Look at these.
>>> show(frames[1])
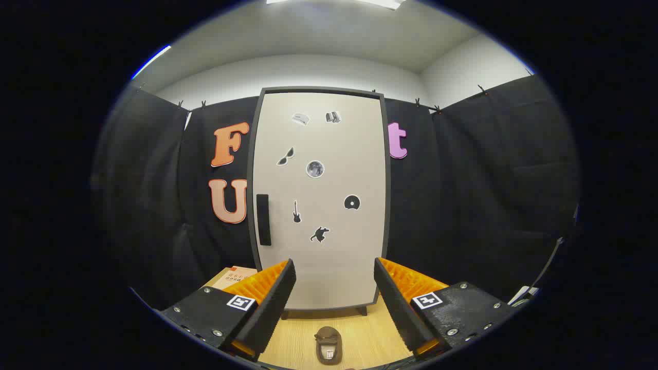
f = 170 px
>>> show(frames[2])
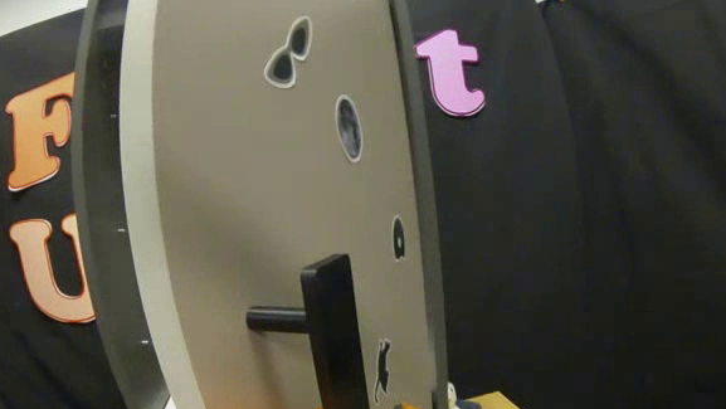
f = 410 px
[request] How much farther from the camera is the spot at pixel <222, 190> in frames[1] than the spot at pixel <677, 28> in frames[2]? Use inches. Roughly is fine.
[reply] 11 in.
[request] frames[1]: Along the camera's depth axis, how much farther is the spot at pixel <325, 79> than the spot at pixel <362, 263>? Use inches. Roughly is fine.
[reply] 25 in.
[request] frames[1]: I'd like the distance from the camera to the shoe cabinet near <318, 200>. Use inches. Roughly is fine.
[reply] 16 in.
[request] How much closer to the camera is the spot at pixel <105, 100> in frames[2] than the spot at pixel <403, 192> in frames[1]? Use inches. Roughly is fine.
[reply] 26 in.
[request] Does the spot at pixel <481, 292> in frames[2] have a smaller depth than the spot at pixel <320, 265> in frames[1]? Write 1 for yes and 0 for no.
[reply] 0
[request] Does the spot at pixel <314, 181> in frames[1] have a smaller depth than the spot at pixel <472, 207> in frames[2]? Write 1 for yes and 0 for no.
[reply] 1
